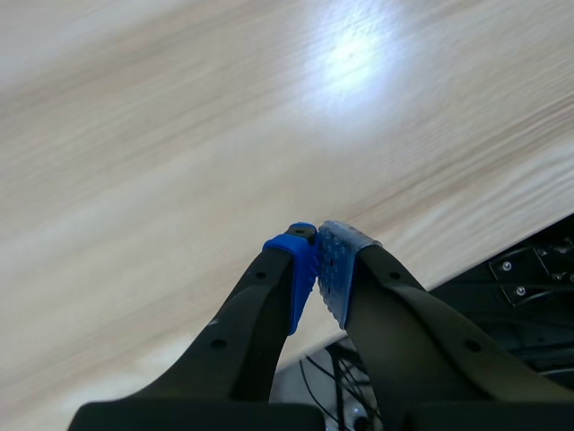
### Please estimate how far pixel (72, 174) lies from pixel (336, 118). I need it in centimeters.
14.5 centimeters

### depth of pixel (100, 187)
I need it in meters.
0.187 meters

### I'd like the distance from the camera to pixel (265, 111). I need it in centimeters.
18.9 centimeters

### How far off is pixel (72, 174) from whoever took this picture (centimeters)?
18.8 centimeters

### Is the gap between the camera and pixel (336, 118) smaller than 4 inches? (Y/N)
N

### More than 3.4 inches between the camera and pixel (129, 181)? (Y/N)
Y

